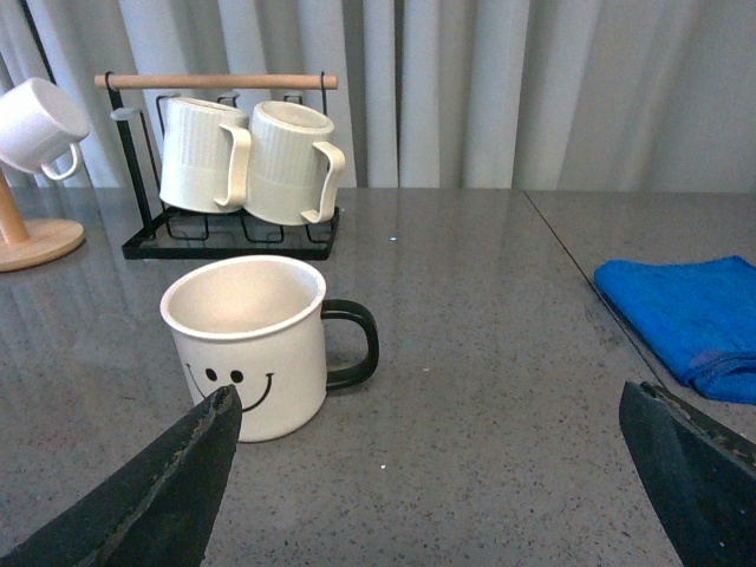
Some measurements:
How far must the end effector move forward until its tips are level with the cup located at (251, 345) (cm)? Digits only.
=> 12.2
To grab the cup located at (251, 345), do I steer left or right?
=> left
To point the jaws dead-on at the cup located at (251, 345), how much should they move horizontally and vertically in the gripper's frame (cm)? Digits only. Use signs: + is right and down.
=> [-7.5, 7.9]
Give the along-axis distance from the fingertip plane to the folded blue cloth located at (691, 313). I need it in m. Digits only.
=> 0.243
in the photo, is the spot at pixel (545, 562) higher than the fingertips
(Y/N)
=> N
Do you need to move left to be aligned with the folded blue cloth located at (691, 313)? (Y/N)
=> N
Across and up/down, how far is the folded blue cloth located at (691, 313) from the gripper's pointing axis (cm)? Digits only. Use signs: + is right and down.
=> [24.5, 13.7]
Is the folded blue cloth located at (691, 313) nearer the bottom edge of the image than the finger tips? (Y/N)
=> N
